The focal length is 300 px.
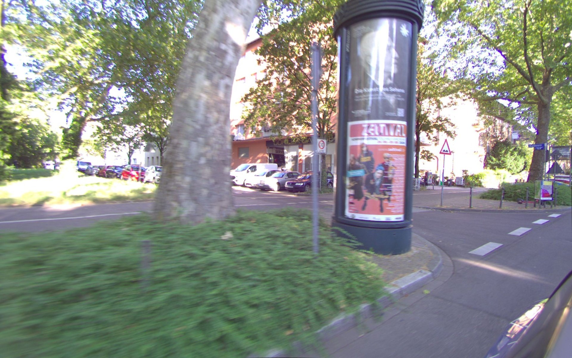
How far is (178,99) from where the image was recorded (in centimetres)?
430

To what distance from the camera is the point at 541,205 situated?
13.9m

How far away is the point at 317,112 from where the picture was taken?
3.54 m

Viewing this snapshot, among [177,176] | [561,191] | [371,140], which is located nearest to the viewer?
[177,176]

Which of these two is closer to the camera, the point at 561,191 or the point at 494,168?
the point at 561,191

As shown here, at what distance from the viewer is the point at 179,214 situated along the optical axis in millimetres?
3904

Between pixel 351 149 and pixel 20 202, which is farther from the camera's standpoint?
pixel 20 202

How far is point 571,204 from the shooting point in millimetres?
14930

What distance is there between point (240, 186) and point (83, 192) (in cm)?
1376

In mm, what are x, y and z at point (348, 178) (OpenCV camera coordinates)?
(1209, 45, 5405)

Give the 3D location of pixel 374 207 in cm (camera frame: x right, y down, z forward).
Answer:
(162, 54, 520)

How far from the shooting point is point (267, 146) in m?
33.5

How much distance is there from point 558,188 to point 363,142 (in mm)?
17853

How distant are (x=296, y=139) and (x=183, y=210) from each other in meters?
21.3

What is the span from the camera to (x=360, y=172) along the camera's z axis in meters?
5.28

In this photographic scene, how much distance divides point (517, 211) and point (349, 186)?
10860mm

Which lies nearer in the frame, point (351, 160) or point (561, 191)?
point (351, 160)

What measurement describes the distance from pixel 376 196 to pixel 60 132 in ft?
90.3

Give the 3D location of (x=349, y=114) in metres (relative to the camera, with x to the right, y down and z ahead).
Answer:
(1.22, -1.08, 5.40)

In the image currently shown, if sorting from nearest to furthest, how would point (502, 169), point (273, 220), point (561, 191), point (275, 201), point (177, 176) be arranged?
point (177, 176) → point (273, 220) → point (275, 201) → point (561, 191) → point (502, 169)

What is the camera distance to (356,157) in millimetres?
5297

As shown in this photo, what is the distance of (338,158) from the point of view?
18.5ft

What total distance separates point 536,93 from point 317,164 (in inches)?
999
